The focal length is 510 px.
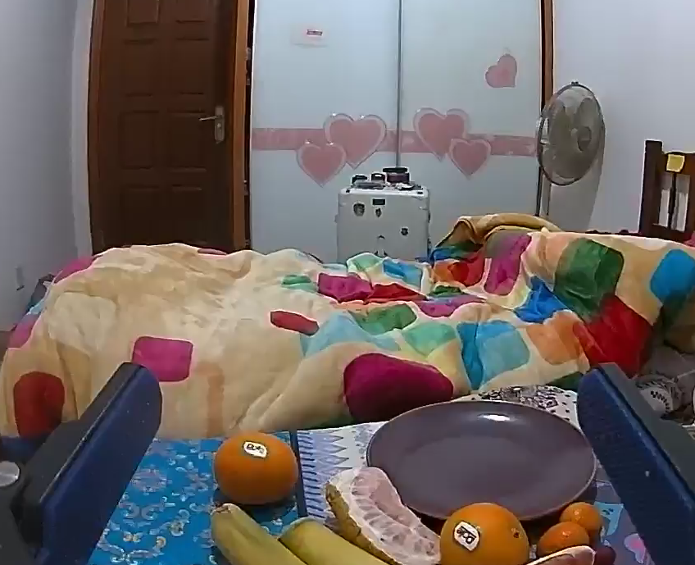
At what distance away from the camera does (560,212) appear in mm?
2263

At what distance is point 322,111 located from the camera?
2168 mm

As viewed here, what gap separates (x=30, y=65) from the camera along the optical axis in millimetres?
1836

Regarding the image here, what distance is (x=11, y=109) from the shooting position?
5.606ft

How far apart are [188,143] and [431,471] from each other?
8.530ft

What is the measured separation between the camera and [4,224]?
1735mm

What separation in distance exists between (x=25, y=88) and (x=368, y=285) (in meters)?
1.844

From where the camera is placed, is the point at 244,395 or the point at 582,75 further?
the point at 582,75

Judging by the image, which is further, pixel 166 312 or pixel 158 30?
pixel 158 30

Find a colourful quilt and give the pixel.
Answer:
(370, 327)

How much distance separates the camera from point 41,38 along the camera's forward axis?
189.2 cm

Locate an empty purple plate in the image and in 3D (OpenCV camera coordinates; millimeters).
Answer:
[480, 458], at (115, 159, 418)

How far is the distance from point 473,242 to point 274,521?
3.634ft

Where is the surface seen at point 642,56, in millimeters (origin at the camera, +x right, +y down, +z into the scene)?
(1170, -868, 1599)

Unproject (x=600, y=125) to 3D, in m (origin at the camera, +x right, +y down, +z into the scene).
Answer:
(1.064, -0.641, 1.853)

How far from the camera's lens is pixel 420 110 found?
2224 millimetres

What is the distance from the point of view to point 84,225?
8.719ft

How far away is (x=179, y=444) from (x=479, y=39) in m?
2.309

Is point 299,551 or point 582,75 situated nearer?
point 299,551
